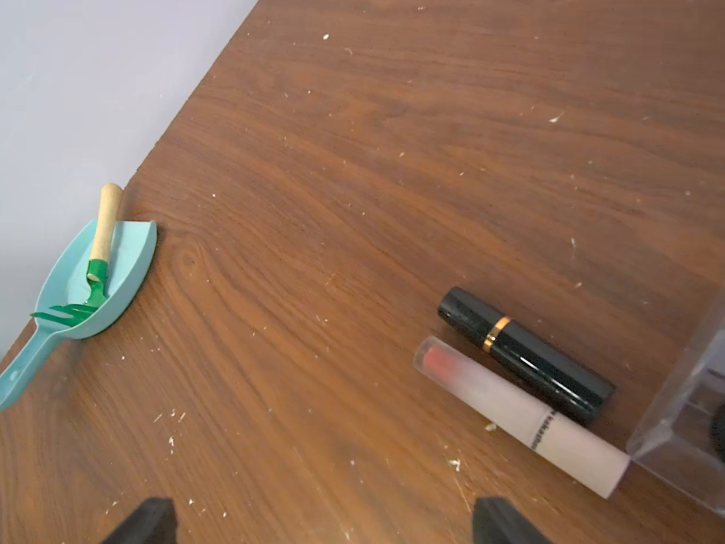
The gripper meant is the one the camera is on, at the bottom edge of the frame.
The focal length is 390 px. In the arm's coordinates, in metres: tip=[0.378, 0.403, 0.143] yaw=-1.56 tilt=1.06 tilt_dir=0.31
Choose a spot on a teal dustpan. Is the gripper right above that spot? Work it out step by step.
Teal dustpan: at (133, 236)
Spot straight below the gripper: (425, 530)
Error right in the image ≈ -0.264 m
Error up in the image ≈ 0.248 m
Image right, in the arm's axes = (cos(yaw), sin(yaw)) = (cos(-1.56), sin(-1.56)) = (0.011, -1.000)
Image up, in the arm's axes = (-sin(yaw), cos(yaw)) = (1.000, 0.011)
Move = error right * image right + error up * image up = -0.264 * (0.011, -1.000) + 0.248 * (1.000, 0.011) = (0.245, 0.267) m
New position = tip + move = (0.378, 0.403) + (0.245, 0.267) = (0.623, 0.670) m
Distance to move = sqrt(0.245^2 + 0.267^2) = 0.362 m
Lined up (within 0.02 m)? 0.362 >= 0.02, so no
